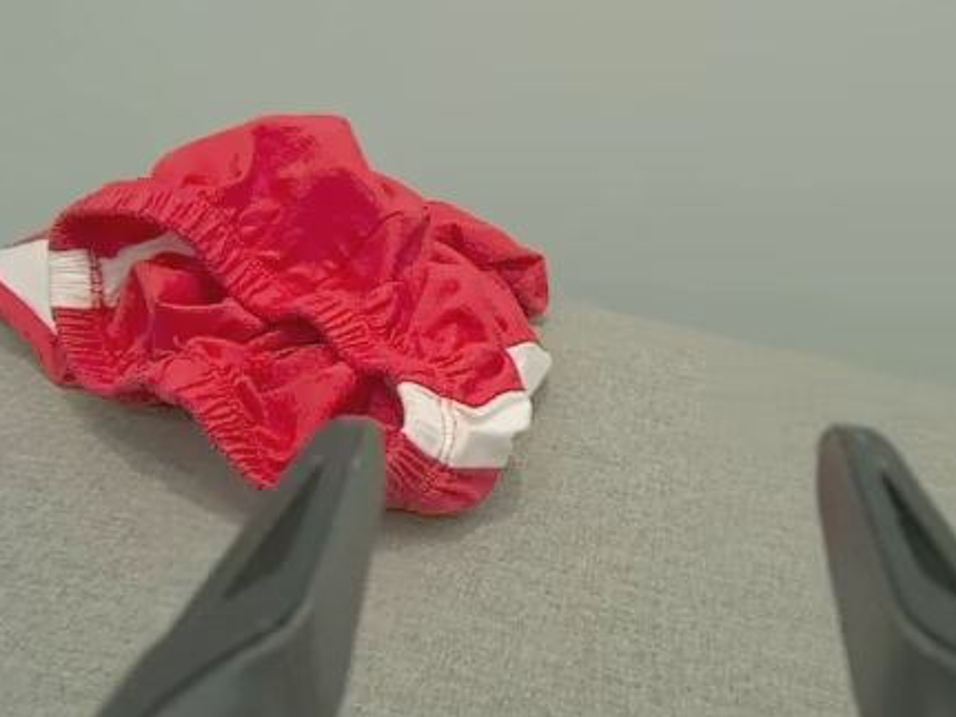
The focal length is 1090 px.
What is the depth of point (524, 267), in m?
0.472
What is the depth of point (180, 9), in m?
0.777
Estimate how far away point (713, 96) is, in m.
0.743
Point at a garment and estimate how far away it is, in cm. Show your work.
Position in the image: (253, 289)
Endpoints: (86, 198), (529, 415)
Size in the image = √((529 − 86)² + (415 − 198)²) = 493 px
Real size ≈ 16.8 cm
Depth = focal length × real size ÷ size in the image = 1090 × 16.8 ÷ 493 = 37.1 cm
